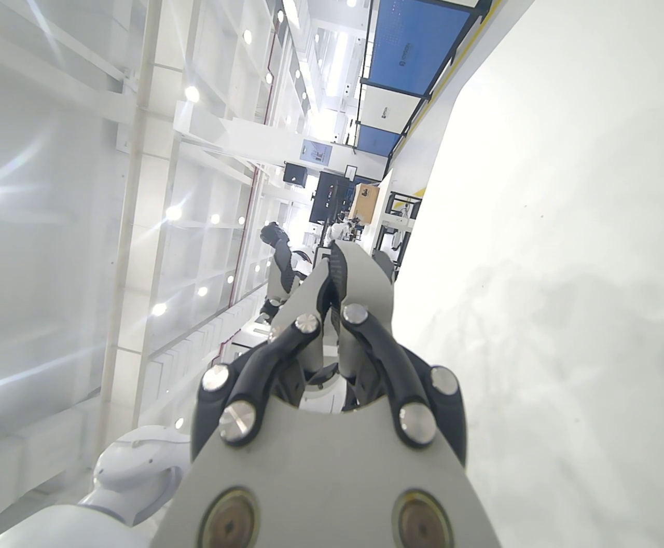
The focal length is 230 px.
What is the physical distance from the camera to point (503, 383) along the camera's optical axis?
20.4 cm

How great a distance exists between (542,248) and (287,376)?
0.743ft

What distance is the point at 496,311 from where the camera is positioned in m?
0.232

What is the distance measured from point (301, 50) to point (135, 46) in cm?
309.2

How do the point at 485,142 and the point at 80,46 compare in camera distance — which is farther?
the point at 80,46

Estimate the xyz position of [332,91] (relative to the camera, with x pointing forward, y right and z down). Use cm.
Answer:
(505.0, -31.4, -365.7)

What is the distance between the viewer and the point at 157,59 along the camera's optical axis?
2520 mm

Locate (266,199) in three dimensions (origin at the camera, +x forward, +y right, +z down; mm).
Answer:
(5221, -1805, -1322)

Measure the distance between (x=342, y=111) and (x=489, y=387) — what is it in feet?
19.617

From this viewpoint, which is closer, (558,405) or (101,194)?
(558,405)

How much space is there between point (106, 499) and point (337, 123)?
594.5 centimetres

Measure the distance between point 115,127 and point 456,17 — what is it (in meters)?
3.679

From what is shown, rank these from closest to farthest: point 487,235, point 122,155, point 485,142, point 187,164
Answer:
point 487,235 → point 485,142 → point 122,155 → point 187,164

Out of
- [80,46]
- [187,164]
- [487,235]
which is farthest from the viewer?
[187,164]

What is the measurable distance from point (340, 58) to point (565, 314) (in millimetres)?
6325

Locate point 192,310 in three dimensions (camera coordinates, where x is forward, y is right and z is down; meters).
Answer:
(4.201, -2.801, 0.946)

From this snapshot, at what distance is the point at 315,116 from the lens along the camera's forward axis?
5.300m

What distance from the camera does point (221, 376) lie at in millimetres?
70

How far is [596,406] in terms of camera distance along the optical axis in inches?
5.26

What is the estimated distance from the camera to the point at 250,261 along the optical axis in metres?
5.311

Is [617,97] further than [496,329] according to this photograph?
No

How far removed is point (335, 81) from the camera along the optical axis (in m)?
4.992

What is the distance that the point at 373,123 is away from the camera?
13.726 feet
